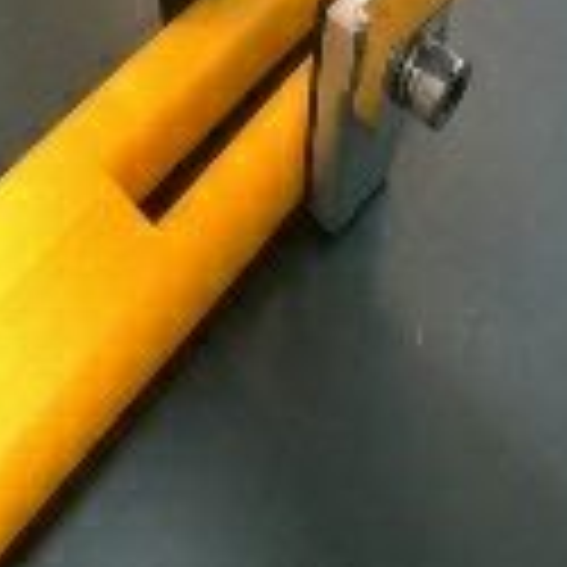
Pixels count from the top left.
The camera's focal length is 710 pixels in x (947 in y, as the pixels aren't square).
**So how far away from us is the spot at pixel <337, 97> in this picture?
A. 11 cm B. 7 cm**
A

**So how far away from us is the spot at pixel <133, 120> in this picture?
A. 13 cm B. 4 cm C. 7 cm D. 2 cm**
A

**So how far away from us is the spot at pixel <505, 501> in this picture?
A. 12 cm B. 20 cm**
A

